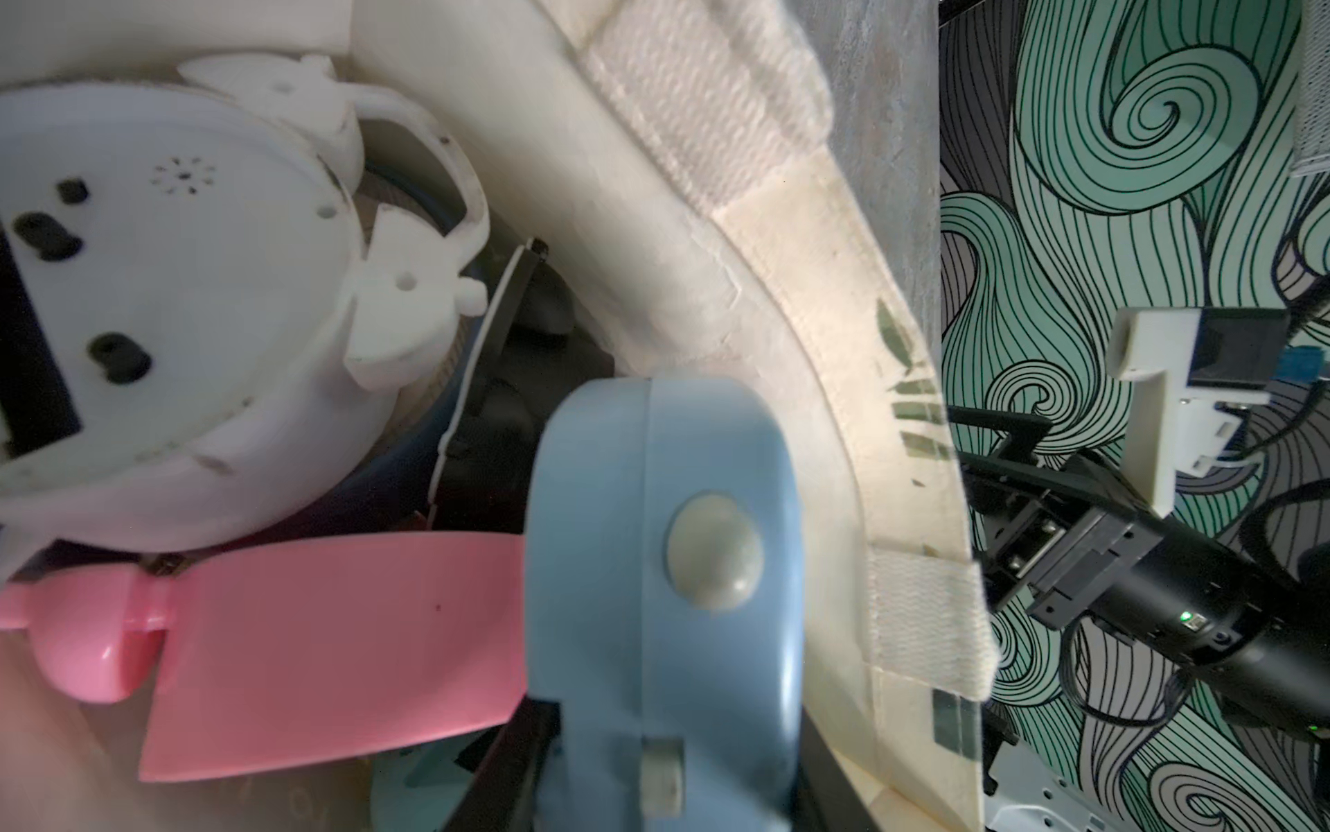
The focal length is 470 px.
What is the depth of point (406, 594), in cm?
10.3
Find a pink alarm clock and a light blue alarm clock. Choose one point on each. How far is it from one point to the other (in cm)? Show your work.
Pink alarm clock: at (323, 620), depth ≈ 9.7 cm
Light blue alarm clock: at (663, 577), depth ≈ 7.1 cm
Difference in the image plane ≈ 7.3 cm
Depth difference = 9.7 - 7.1 = 2.6 cm
Total distance = √(difference in the image plane² + depth difference²) = √(7.3² + 2.6²) = 7.7 cm
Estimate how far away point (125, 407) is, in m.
0.083
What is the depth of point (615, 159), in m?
0.102
